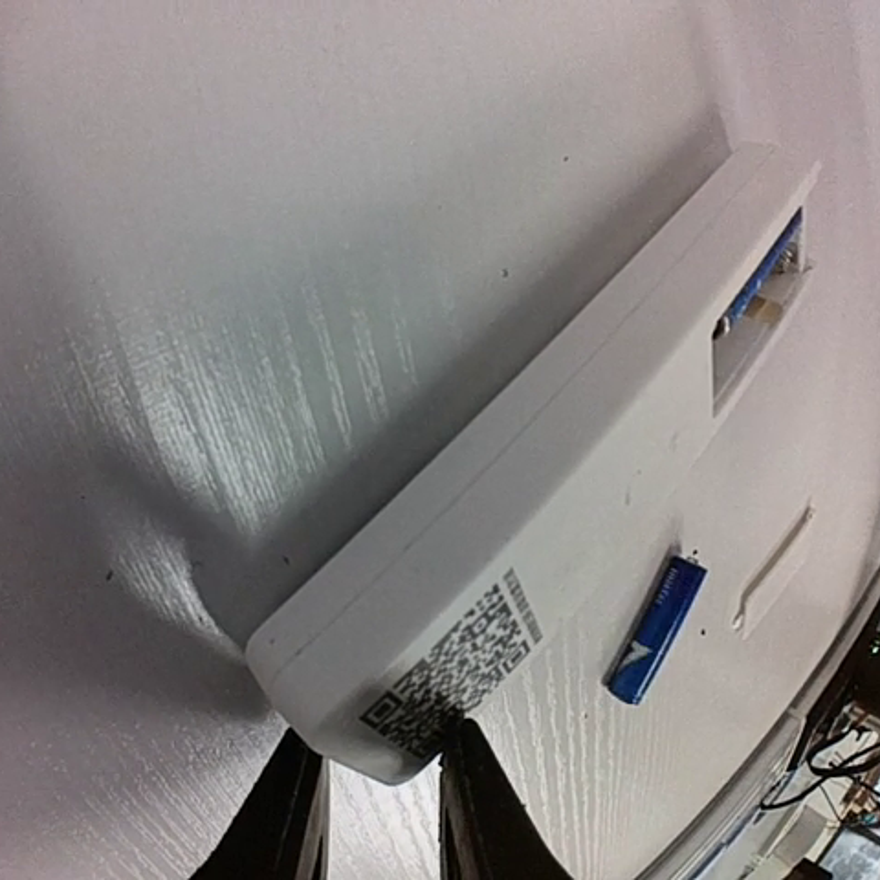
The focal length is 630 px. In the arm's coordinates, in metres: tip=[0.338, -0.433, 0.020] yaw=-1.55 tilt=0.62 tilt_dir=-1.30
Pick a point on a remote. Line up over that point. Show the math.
Remote: at (545, 486)
Going straight down, the gripper lands at: (378, 752)
Error right in the image ≈ 0.019 m
Error up in the image ≈ 0.047 m
Image right, in the arm's axes = (cos(yaw), sin(yaw)) = (cos(-1.55), sin(-1.55)) = (0.021, -1.000)
Image up, in the arm's axes = (-sin(yaw), cos(yaw)) = (1.000, 0.021)
Move = error right · image right + error up · image up = 0.019 · (0.021, -1.000) + 0.047 · (1.000, 0.021) = (0.047, -0.018) m
New position = tip + move = (0.338, -0.433) + (0.047, -0.018) = (0.385, -0.451) m
Distance to move = √(0.047² + (-0.018)²) = 0.050 m
Already lined up (within 0.02 m)? 0.050 ≥ 0.02, so no
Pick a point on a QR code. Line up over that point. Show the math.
QR code: at (455, 679)
Going straight down, the gripper lands at: (378, 752)
Error right in the image ≈ 0.005 m
Error up in the image ≈ 0.021 m
Image right, in the arm's axes = (cos(yaw), sin(yaw)) = (cos(-1.55), sin(-1.55)) = (0.021, -1.000)
Image up, in the arm's axes = (-sin(yaw), cos(yaw)) = (1.000, 0.021)
Move = error right · image right + error up · image up = 0.005 · (0.021, -1.000) + 0.021 · (1.000, 0.021) = (0.021, -0.005) m
New position = tip + move = (0.338, -0.433) + (0.021, -0.005) = (0.359, -0.438) m
Distance to move = √(0.021² + (-0.005)²) = 0.022 m
Already lined up (within 0.02 m)? 0.022 ≥ 0.02, so no
